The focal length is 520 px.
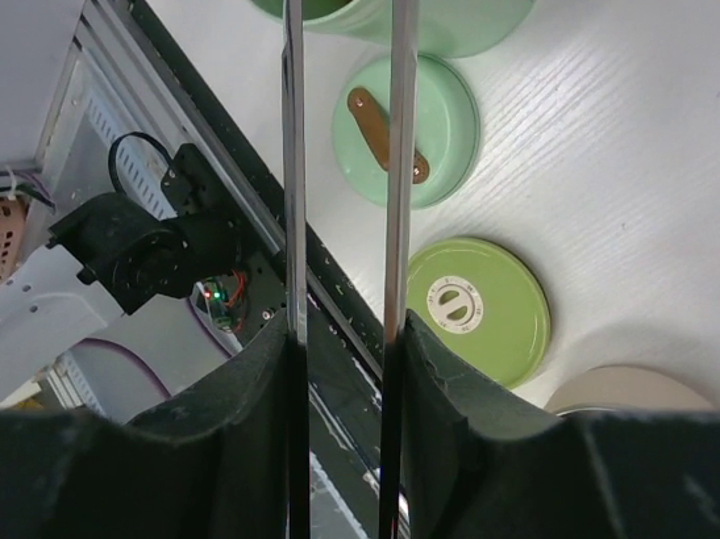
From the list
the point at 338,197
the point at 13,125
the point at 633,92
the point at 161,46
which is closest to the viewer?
the point at 633,92

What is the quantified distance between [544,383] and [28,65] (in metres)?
0.63

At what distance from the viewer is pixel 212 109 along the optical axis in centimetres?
48.8

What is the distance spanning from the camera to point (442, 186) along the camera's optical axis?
34.2cm

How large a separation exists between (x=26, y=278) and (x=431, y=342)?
34.9 cm

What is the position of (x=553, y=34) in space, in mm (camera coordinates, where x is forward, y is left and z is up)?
(296, -113, 137)

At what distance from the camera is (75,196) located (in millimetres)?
647

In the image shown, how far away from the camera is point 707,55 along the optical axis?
25.9cm

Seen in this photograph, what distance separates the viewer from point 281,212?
46.1 cm

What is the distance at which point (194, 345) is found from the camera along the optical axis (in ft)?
1.87

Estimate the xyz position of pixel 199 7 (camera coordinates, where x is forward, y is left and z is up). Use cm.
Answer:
(44.9, 14.4, 23.5)

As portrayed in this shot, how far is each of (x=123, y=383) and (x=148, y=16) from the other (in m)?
0.46

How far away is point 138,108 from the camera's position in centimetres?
53.2

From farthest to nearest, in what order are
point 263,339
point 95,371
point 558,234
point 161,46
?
point 95,371
point 161,46
point 558,234
point 263,339

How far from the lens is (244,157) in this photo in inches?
18.73

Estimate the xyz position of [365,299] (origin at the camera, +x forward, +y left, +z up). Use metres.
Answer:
(0.424, -0.004, -0.024)

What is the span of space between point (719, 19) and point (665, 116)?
5.0 cm

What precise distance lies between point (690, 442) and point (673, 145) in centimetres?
29.7

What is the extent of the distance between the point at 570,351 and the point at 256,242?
27.8cm

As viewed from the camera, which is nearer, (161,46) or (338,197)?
(338,197)

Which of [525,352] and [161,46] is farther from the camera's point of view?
[161,46]

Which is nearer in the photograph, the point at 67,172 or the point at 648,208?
the point at 648,208

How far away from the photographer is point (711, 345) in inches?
11.47
